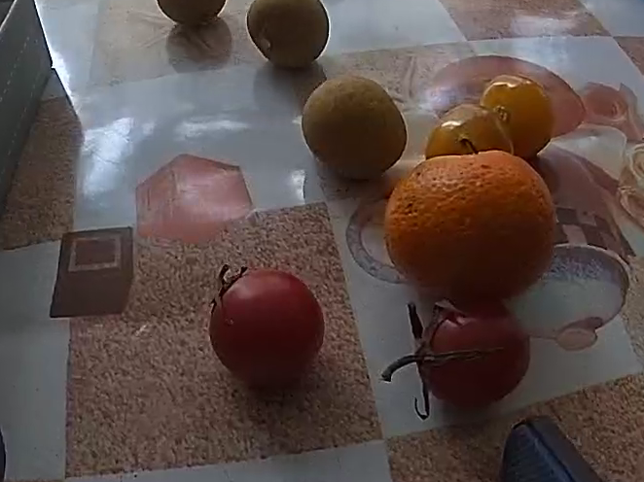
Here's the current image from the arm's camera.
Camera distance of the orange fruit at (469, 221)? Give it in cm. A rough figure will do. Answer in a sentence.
The range from the camera to the orange fruit at (469, 221) is 11 cm.
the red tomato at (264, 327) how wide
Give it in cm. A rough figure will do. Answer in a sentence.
The red tomato at (264, 327) is roughly 2 cm across.
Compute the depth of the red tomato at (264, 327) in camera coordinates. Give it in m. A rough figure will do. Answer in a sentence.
The red tomato at (264, 327) lies at roughly 0.11 m from the camera.
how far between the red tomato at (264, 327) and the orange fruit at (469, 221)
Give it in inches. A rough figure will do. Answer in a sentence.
The straight-line distance between the red tomato at (264, 327) and the orange fruit at (469, 221) is 2 in.
